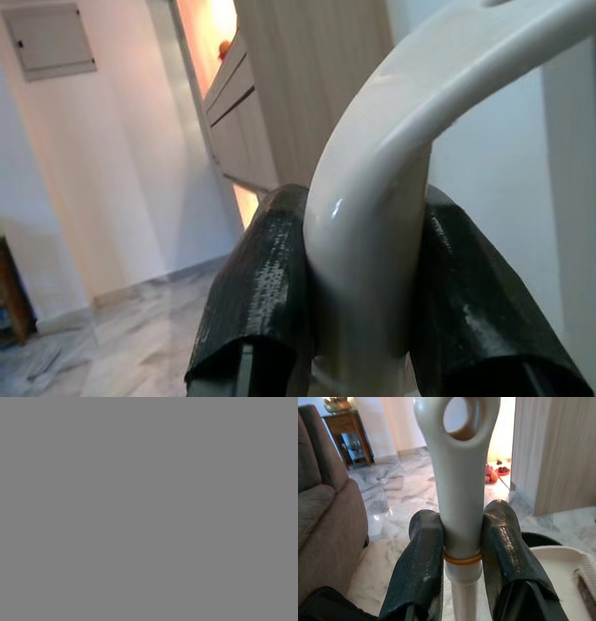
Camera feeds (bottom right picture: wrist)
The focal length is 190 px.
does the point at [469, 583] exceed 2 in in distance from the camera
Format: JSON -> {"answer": true}
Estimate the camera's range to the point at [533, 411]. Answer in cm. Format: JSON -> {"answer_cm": 106.4}
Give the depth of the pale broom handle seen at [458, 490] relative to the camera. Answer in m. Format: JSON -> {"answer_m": 0.074}
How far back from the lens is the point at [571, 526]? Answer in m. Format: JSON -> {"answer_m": 1.158}
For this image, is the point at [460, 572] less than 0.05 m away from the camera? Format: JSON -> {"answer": false}
